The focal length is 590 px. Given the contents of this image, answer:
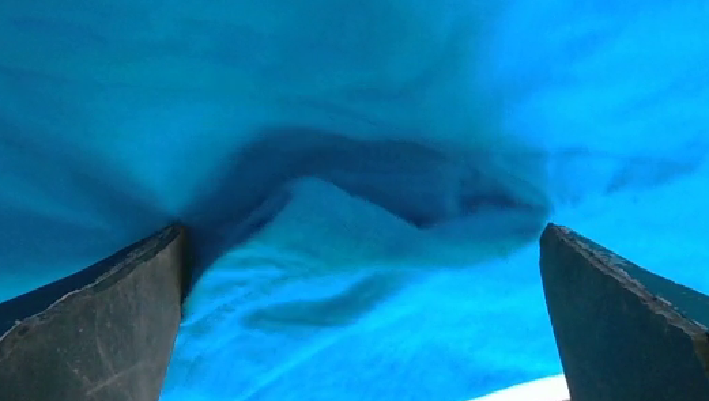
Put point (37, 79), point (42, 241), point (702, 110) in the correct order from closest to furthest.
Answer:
point (37, 79)
point (42, 241)
point (702, 110)

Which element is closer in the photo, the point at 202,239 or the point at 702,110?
the point at 202,239

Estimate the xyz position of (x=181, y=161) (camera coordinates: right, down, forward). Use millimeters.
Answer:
(-41, -9, 139)

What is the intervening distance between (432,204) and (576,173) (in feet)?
0.18

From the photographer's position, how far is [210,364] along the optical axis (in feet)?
0.59

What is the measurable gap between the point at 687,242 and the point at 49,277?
0.23 metres

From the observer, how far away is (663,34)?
169 millimetres

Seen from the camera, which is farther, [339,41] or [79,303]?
[339,41]

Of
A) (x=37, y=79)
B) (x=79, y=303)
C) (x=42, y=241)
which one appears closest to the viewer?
(x=79, y=303)

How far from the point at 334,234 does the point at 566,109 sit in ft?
0.26

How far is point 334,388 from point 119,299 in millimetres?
121

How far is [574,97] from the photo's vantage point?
0.17 m

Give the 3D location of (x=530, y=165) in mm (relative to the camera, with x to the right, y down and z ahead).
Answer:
(54, -11, 181)

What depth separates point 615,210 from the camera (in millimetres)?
210

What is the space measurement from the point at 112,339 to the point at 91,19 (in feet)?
0.20

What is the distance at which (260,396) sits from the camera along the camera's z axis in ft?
0.65

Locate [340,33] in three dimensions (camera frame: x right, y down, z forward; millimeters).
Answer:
(-3, -38, 131)

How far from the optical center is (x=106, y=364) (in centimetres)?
10.3

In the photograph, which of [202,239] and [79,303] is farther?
[202,239]

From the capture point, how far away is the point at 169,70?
125mm

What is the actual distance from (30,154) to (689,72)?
18.9cm

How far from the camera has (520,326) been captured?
9.11 inches

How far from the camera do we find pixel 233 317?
17.2 centimetres
